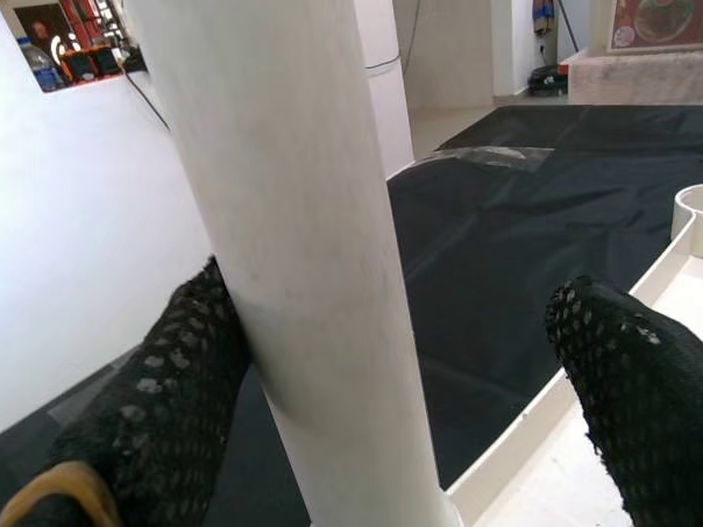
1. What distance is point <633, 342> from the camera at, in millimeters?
70mm
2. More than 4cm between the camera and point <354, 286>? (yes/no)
yes
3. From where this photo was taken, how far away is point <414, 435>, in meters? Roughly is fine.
0.10m
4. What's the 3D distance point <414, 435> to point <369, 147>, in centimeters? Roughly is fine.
6cm
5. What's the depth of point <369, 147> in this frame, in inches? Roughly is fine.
3in
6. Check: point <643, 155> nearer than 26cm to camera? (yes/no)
no
